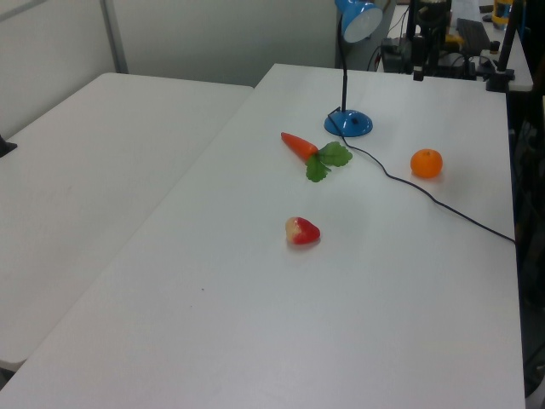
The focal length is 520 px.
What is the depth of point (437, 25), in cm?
107.4
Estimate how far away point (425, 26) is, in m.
1.08
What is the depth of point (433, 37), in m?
1.10
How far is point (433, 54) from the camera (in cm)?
118.8
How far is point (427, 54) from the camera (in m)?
1.11
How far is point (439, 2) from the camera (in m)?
1.07
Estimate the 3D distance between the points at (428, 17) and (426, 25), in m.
0.02
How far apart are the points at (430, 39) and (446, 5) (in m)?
0.07
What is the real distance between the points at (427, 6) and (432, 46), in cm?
8.2
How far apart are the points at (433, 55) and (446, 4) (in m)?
0.15
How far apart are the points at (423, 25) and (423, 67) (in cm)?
8.6
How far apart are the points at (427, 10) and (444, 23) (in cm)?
4.5
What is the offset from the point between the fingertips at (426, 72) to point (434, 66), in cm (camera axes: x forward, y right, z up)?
2.5, 2.7, 2.2
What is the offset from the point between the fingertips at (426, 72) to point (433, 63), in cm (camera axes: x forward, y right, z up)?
2.4, 2.3, 2.8
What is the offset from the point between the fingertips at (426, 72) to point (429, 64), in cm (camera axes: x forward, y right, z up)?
3.0, 1.7, 2.7
